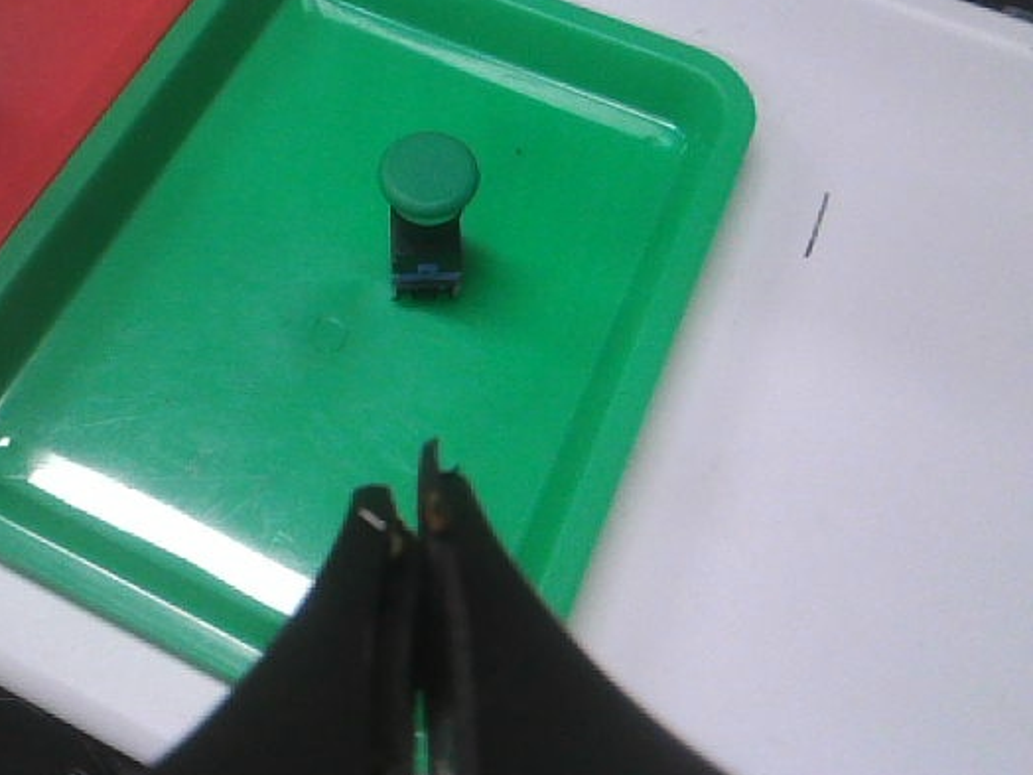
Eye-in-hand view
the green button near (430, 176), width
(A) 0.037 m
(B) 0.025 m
A
